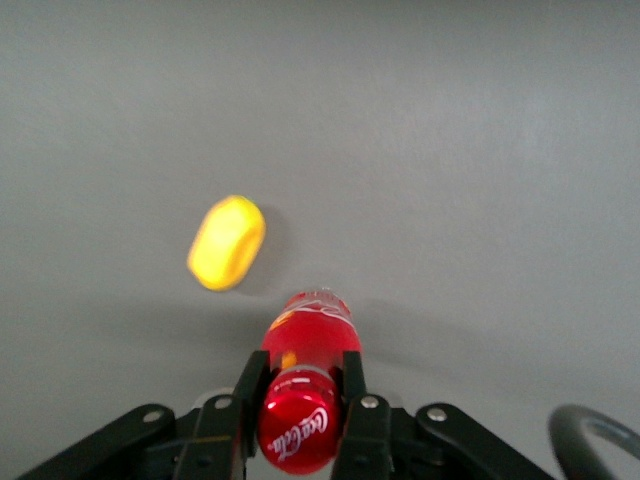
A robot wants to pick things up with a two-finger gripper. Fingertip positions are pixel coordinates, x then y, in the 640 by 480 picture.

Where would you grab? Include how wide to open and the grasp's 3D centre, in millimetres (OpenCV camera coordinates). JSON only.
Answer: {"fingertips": [[200, 226], [265, 259]], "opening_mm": 65, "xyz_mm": [-81, 2, 341]}

